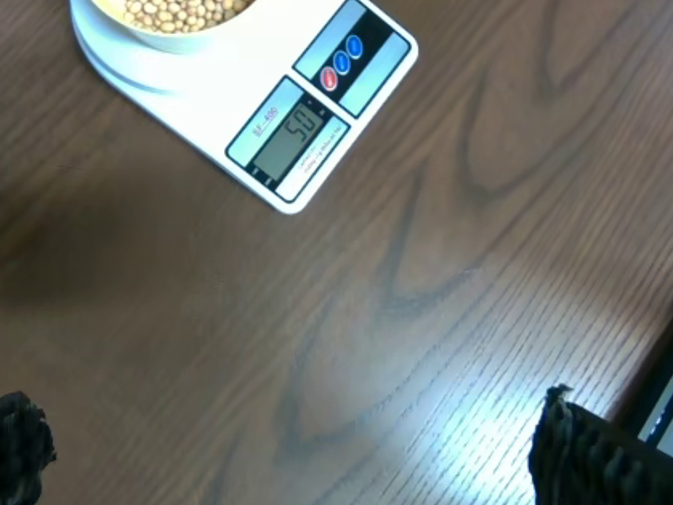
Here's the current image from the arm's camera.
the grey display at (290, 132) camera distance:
34 cm.
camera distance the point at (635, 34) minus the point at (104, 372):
8 cm.
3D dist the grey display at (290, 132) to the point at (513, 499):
28 cm.
